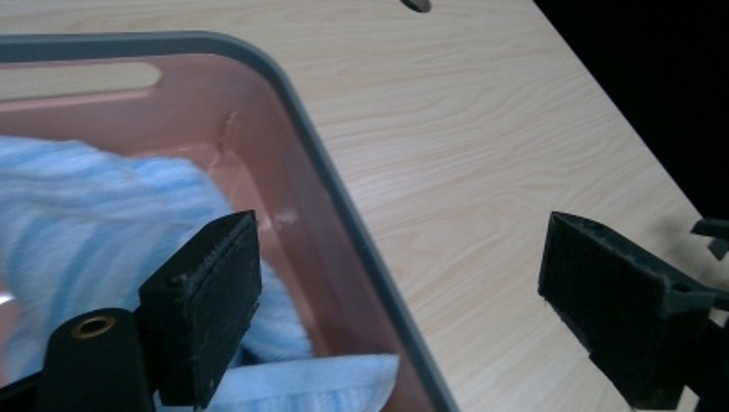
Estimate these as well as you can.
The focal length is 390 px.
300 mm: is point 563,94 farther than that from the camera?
Yep.
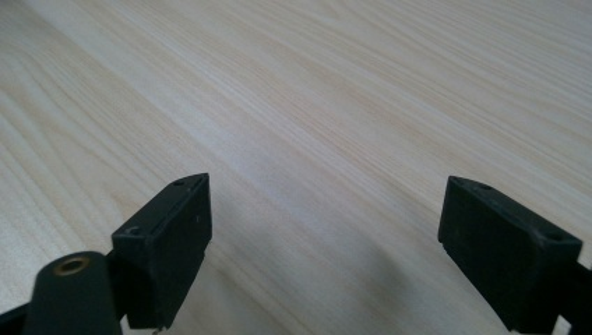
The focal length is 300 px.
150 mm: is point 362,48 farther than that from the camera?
Yep.
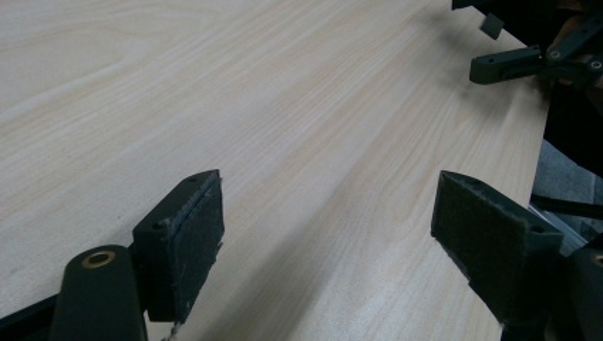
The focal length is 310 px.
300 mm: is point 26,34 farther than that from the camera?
Nope.
